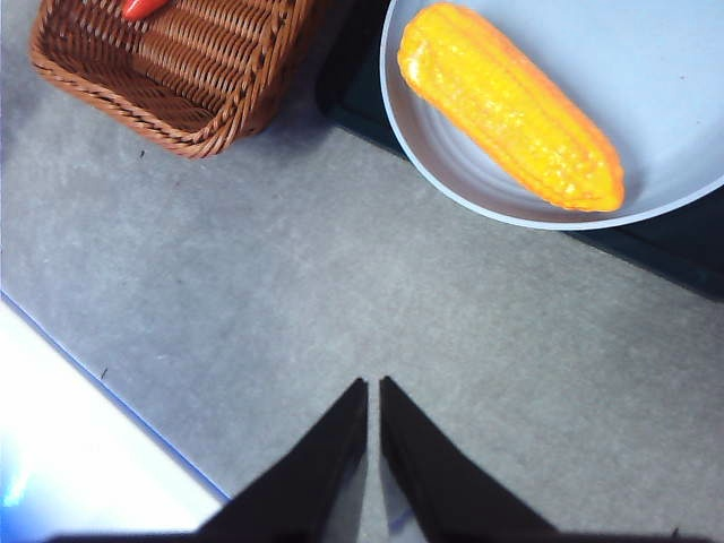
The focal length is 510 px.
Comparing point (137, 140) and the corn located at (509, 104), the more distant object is point (137, 140).
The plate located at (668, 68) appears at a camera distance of 25 cm.
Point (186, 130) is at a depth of 28 cm.
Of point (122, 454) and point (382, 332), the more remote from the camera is point (122, 454).
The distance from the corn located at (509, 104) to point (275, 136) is 16 cm.
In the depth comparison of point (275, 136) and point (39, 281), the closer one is point (275, 136).
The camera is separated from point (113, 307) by 36 cm.
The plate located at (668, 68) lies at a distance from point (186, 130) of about 25 cm.
